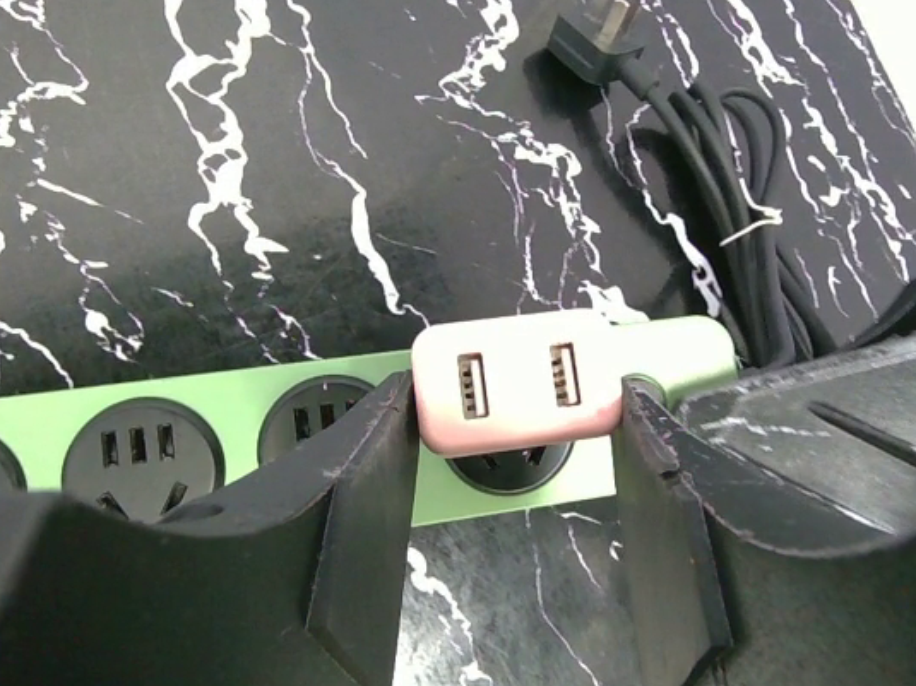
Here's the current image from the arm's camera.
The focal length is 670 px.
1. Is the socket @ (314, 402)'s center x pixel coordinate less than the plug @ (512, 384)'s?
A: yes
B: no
A
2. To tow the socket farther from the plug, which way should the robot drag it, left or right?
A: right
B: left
B
